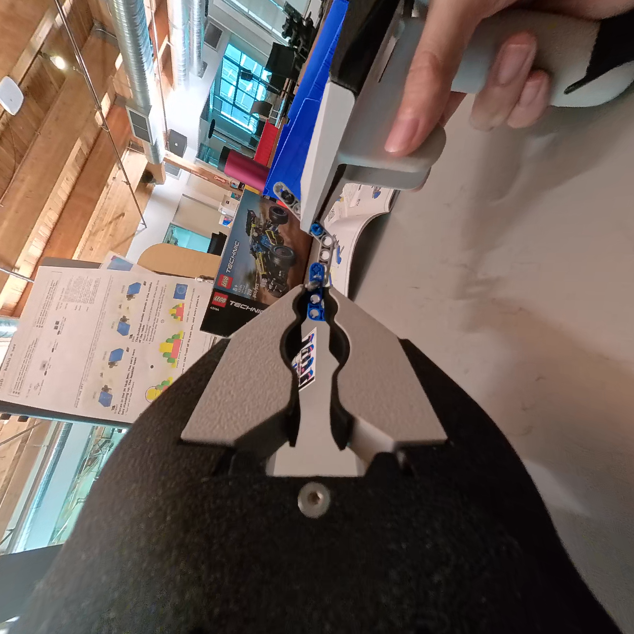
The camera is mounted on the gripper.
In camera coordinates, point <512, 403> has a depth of 126 mm.
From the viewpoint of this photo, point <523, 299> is 136 mm away.
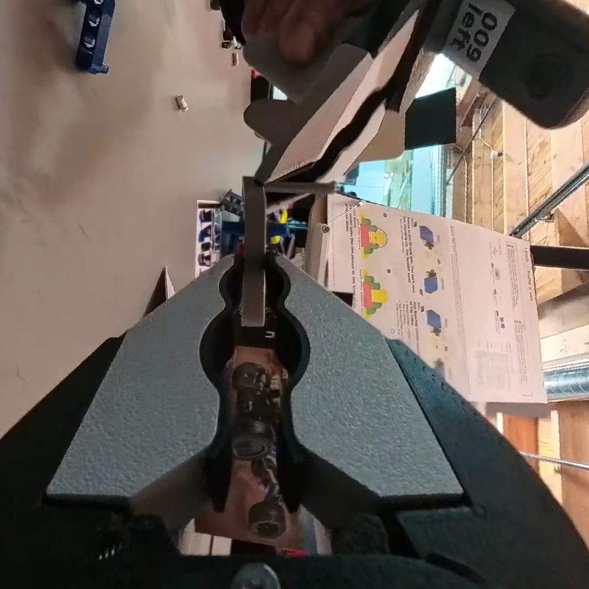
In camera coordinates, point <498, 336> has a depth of 705 mm.
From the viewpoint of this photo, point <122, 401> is 76 mm away.
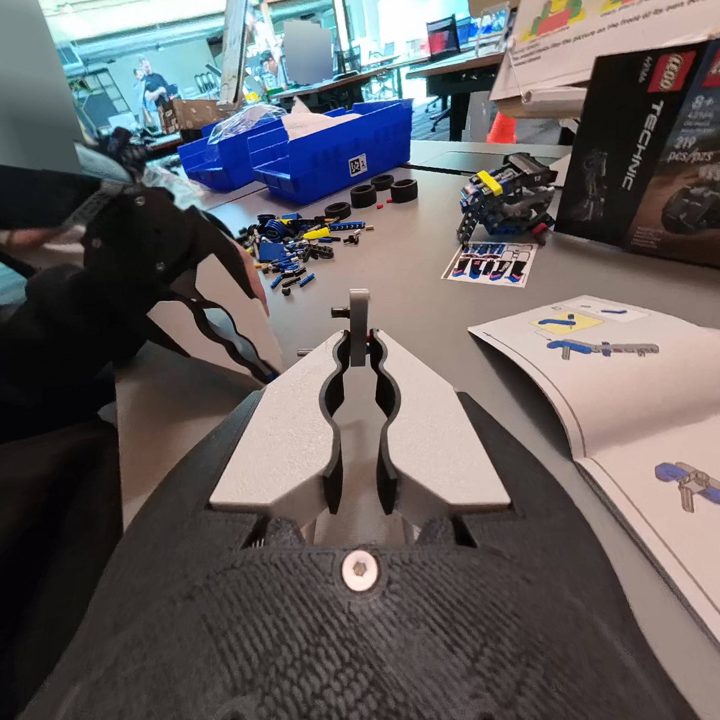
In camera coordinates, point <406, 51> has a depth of 4533 mm.
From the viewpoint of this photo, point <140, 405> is 265 mm away.
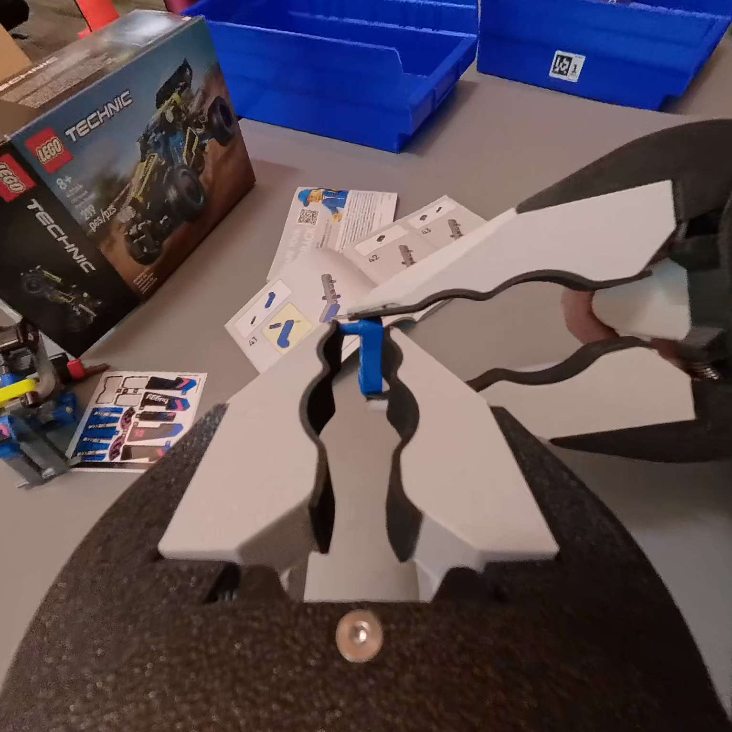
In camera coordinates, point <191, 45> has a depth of 305 mm.
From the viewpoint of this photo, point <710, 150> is 106 mm away.
